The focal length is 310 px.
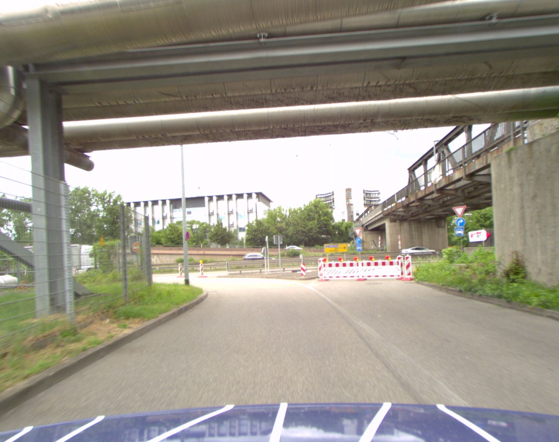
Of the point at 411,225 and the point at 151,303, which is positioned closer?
the point at 151,303

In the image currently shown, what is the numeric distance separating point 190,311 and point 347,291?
746 centimetres

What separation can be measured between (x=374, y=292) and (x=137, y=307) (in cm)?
873

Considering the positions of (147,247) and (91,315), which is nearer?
(91,315)

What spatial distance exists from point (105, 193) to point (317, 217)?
50297mm

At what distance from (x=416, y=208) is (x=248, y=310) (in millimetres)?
30637

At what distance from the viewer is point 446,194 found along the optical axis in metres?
24.6

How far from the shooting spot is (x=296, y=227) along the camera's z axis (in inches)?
2691

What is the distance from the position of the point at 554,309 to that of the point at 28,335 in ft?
31.8

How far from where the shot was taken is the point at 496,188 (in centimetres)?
976

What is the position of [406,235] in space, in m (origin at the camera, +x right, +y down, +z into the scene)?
(18.41, 2.27, 43.94)

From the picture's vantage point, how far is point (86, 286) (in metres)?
5.78

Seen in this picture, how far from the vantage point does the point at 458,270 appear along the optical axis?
1351 cm

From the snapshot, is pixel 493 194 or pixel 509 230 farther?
pixel 493 194

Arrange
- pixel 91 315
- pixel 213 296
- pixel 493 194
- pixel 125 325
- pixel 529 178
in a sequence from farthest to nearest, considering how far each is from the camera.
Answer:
pixel 213 296 → pixel 493 194 → pixel 529 178 → pixel 125 325 → pixel 91 315

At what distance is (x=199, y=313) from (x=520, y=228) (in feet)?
31.1

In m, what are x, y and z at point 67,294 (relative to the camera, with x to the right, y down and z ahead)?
(-3.59, 1.26, 5.12)

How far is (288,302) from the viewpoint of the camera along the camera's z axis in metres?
9.84

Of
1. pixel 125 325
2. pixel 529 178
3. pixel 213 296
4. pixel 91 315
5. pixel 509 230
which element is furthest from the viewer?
pixel 213 296

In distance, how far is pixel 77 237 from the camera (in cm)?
565

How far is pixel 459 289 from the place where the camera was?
9.69 m

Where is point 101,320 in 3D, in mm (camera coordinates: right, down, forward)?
(-3685, 2074, 6195)

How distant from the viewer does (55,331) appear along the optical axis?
4.96 meters
